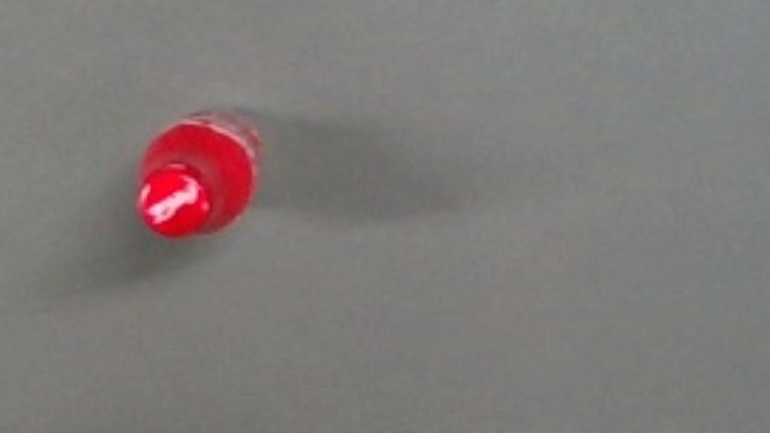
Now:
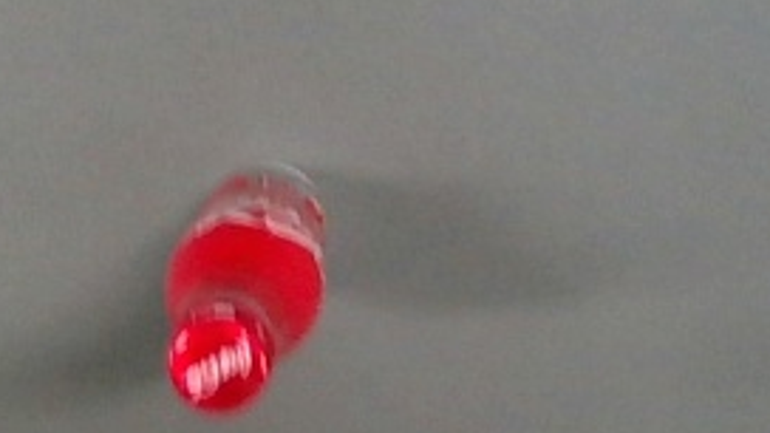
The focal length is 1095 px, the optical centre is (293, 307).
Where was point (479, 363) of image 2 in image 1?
[387, 263]
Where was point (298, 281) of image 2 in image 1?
[233, 164]
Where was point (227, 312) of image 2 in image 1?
[179, 167]
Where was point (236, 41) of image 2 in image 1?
[192, 12]
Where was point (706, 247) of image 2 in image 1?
[559, 168]
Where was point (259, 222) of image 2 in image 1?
[205, 126]
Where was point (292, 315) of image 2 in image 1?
[228, 184]
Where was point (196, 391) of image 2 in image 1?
[158, 219]
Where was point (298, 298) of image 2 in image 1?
[232, 175]
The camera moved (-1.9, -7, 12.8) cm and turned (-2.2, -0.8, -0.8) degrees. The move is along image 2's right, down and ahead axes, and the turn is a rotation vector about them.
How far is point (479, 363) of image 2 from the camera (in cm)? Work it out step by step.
Match in image 1: (387, 263)
Lens distortion: small
With the camera's turn undone = (387, 263) rotated by (2.2, 0.8, 0.8) degrees = (404, 222)
Parallax in y = 222 − 363 = -141 px
Pixels from centre = 222 − 307 = -85 px
Depth = (focal length × move down − pixels from centre × move ahead) ÷ parallax = (1095 × (-7) − (-85) × 12.8) ÷ (-141) = (-7665 − (-1088)) ÷ (-141) = -6577 ÷ (-141) = 46.6 cm
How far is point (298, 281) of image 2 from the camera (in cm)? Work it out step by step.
Match in image 1: (233, 164)
Lens distortion: small
With the camera's turn undone = (233, 164) rotated by (2.2, 0.8, 0.8) degrees = (250, 120)
Parallax in y = 120 − 281 = -161 px
Pixels from centre = 120 − 307 = -187 px
Depth = (focal length × move down − pixels from centre × move ahead) ÷ parallax = (1095 × (-7) − (-187) × 12.8) ÷ (-161) = (-7665 − (-2393.6)) ÷ (-161) = -5271.4 ÷ (-161) = 32.7 cm
